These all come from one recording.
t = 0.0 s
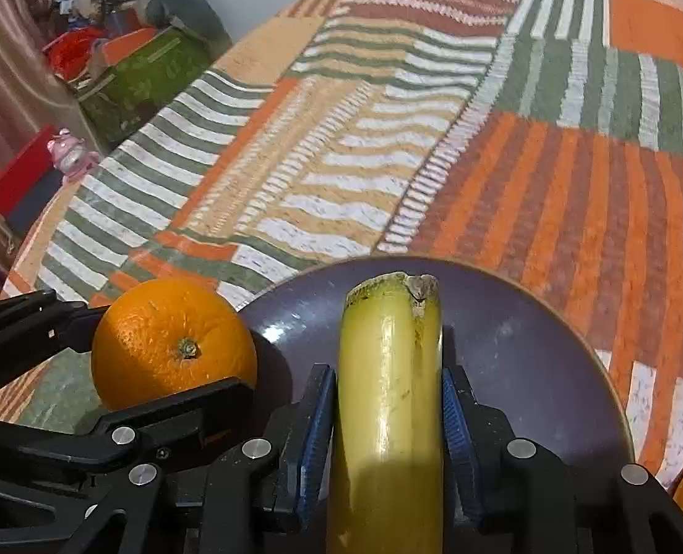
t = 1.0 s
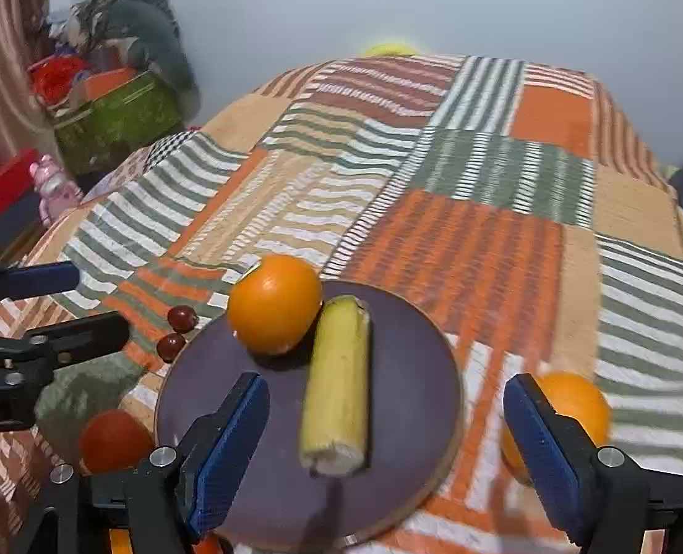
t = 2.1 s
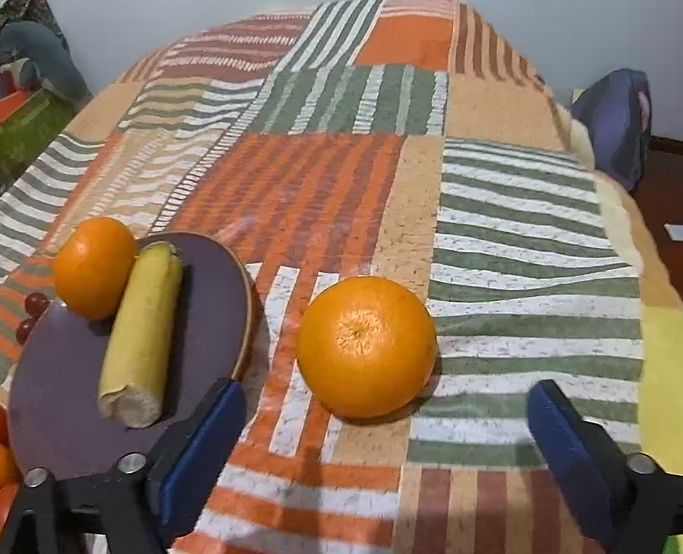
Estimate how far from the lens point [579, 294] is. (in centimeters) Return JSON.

{"result_cm": 18.0}

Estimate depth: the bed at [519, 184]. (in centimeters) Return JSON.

{"result_cm": 25.6}

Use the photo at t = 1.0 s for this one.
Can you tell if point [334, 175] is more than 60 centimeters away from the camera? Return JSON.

{"result": false}

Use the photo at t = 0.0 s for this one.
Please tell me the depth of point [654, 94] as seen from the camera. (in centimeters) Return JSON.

{"result_cm": 19.9}

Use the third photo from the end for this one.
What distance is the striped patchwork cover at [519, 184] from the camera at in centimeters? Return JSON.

{"result_cm": 19.5}

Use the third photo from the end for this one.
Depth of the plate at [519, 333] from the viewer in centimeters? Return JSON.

{"result_cm": 13.2}

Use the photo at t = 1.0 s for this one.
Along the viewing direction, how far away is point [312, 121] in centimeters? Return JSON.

{"result_cm": 48.2}

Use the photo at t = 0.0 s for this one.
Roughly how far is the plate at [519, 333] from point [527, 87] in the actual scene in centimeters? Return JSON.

{"result_cm": 22.8}

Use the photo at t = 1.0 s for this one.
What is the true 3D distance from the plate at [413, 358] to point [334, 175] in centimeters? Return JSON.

{"result_cm": 26.1}

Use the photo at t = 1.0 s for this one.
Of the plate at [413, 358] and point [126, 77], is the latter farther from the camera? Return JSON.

{"result": true}

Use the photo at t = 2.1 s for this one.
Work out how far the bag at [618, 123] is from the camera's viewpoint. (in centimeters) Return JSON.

{"result_cm": 91.9}

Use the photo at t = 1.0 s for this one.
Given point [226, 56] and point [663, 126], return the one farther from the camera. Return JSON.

{"result": "point [226, 56]"}

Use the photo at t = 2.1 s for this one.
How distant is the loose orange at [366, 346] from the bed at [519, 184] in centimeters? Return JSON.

{"result_cm": 18.8}

